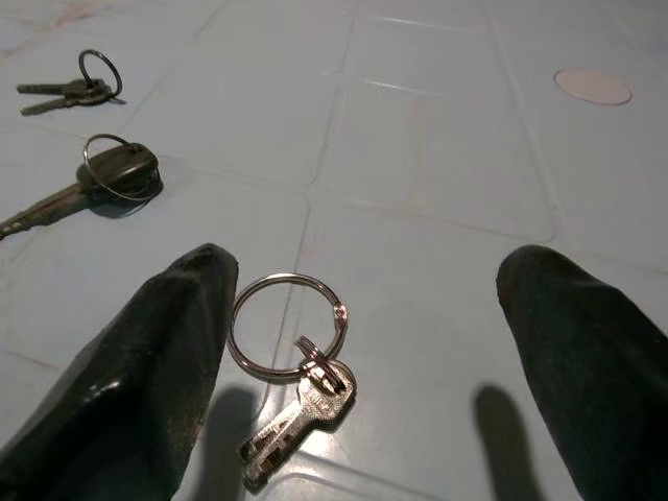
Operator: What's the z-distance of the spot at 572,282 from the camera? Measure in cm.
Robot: 7.9
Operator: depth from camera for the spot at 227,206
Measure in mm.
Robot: 189
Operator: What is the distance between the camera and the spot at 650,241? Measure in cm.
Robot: 19.0
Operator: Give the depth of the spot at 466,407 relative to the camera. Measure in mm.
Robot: 133
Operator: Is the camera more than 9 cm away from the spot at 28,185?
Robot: Yep.
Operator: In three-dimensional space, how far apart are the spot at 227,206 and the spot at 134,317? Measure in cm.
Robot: 12.7
